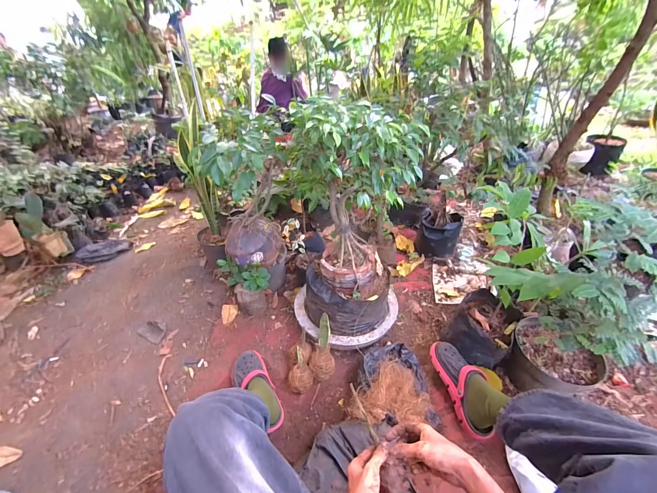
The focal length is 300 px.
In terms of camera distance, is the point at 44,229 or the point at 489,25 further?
the point at 489,25

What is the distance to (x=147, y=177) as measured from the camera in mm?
2103

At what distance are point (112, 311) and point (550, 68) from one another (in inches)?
108.72

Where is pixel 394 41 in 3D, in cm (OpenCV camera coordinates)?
(45.5, -141.1, 204.2)

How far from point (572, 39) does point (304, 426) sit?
8.520 ft

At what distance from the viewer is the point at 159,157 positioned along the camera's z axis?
2445mm

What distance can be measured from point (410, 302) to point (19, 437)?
1271 millimetres

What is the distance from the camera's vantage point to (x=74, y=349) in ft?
3.504

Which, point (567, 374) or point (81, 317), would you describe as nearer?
point (567, 374)

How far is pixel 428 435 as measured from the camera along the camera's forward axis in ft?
1.718

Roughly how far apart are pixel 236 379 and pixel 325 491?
397mm

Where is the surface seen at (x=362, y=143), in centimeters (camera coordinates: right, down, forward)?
(7.6, -23.1, 66.5)

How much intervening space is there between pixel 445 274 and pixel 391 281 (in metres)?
0.236

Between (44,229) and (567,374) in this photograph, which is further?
(44,229)

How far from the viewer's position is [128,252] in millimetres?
1502

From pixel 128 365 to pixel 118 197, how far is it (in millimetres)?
1339

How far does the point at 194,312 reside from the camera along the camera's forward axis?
46.92 inches

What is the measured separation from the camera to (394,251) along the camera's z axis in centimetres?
129.4

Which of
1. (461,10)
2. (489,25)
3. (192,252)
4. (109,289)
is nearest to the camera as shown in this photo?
(109,289)

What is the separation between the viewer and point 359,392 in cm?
79.8

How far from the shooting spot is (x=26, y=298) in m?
1.264

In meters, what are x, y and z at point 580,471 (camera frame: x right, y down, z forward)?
(0.391, 0.348, 0.459)

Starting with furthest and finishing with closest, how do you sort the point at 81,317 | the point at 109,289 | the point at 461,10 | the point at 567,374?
the point at 461,10, the point at 109,289, the point at 81,317, the point at 567,374
